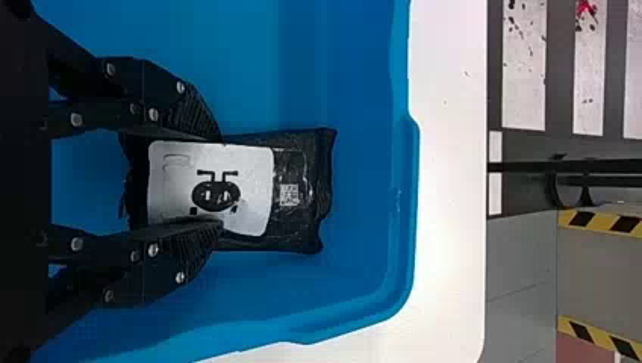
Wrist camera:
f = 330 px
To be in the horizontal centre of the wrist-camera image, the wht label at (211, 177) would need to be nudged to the right.
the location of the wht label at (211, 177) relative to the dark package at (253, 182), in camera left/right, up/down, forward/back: 0.021 metres left, 0.003 metres up and 0.013 metres back
